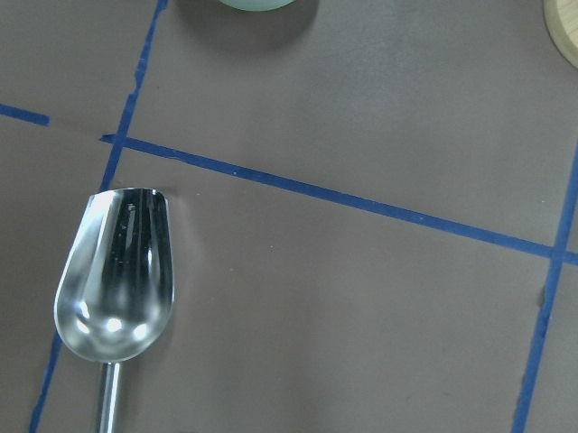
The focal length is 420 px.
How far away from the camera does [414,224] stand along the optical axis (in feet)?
1.202

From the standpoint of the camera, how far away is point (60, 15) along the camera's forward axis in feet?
1.321

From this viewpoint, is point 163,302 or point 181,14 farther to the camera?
point 181,14

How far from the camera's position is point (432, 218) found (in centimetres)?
36.6

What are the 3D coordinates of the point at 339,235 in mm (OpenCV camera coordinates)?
(43, 18, 369)

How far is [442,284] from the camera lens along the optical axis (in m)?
0.361

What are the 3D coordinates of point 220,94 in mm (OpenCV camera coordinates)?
(-64, -112, 386)

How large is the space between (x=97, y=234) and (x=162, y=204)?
60 mm

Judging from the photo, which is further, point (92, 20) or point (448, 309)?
point (92, 20)

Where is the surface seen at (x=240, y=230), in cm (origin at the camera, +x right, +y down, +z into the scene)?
(-4.4, 1.4, 37.5)

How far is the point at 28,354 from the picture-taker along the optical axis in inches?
14.89

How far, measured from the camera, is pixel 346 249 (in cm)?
36.8

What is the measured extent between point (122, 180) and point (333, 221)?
198 mm

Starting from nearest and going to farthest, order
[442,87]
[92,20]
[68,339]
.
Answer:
1. [68,339]
2. [442,87]
3. [92,20]

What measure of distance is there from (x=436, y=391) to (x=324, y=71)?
298 mm

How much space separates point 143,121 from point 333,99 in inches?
7.00

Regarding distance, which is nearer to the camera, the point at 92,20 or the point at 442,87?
the point at 442,87

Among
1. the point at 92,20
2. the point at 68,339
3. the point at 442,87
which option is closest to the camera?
the point at 68,339

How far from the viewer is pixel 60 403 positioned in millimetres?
373

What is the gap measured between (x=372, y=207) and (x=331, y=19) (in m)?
0.179

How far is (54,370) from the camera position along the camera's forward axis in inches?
14.79

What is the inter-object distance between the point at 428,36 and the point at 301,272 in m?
0.243

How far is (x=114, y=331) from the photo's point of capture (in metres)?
0.353
